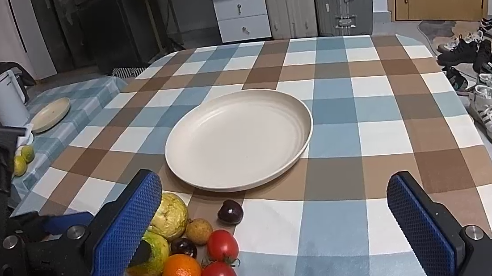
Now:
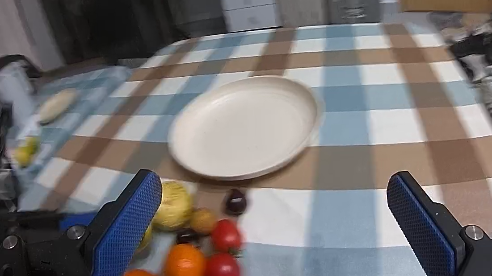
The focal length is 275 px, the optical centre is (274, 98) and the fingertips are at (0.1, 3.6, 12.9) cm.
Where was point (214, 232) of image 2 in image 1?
[209, 242]
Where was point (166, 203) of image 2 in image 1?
[162, 214]
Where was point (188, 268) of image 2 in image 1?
out of view
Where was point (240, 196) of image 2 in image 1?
[235, 207]
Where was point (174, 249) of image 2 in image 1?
[170, 259]
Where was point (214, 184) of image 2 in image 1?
[209, 195]
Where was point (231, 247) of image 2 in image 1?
[226, 256]
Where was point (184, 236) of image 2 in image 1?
[180, 246]
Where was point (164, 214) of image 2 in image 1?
[160, 225]
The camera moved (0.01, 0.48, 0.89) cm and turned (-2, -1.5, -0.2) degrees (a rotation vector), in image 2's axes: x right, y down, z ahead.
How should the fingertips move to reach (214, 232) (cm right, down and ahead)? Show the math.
Match in image 1: (209, 242)
Lens distortion: too large to triangulate
Estimated depth ≈ 22.8 cm
Right of the camera ≈ -5.6 cm
Down from the camera ≈ 12.5 cm
From the fingertips = (right, down, depth) − fingertips = (-5.6, 12.5, 22.8) − (0.1, 3.6, 12.9) = (-5.7, 8.9, 9.9) cm
Is that point where the fingertips would close? no
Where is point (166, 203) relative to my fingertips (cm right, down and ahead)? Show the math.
Match in image 1: (162, 214)
Lens distortion: too large to triangulate
Estimated depth ≈ 25.0 cm
Right of the camera ≈ -11.1 cm
Down from the camera ≈ 10.7 cm
From the fingertips = (right, down, depth) − fingertips = (-11.1, 10.7, 25.0) − (0.1, 3.6, 12.9) = (-11.2, 7.1, 12.1) cm
Is that point where the fingertips would close? no
